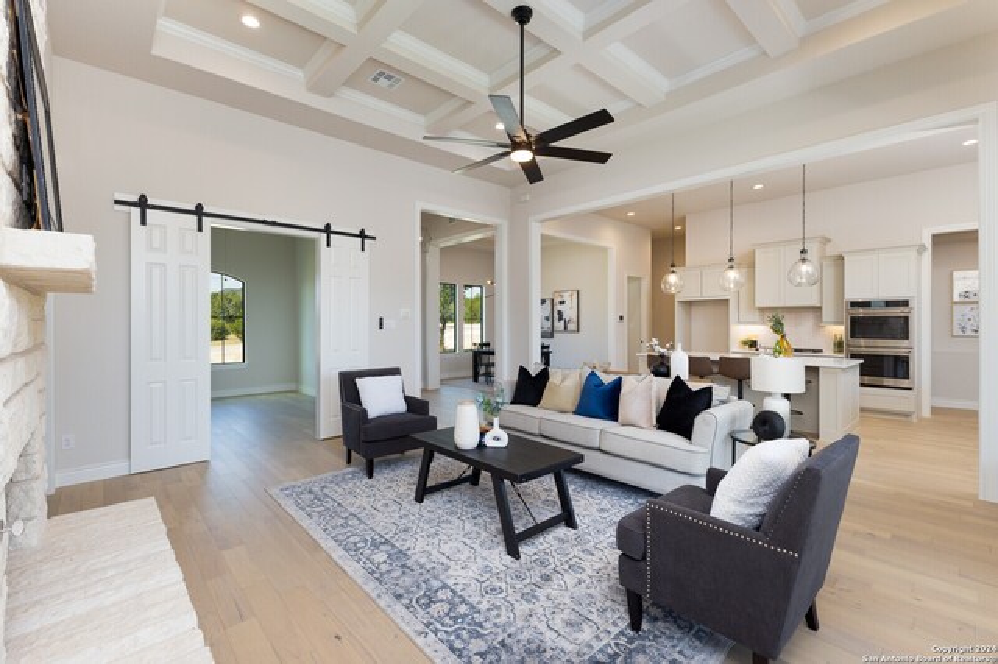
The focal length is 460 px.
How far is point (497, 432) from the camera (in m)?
3.213
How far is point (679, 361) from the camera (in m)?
4.137
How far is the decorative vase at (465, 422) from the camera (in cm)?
317.2
